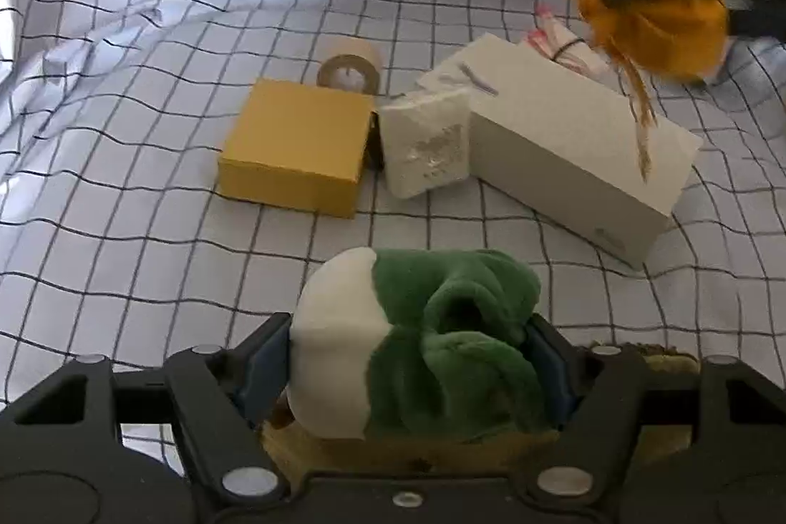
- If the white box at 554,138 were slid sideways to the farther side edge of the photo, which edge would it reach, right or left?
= left
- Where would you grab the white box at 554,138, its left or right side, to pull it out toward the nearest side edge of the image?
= right
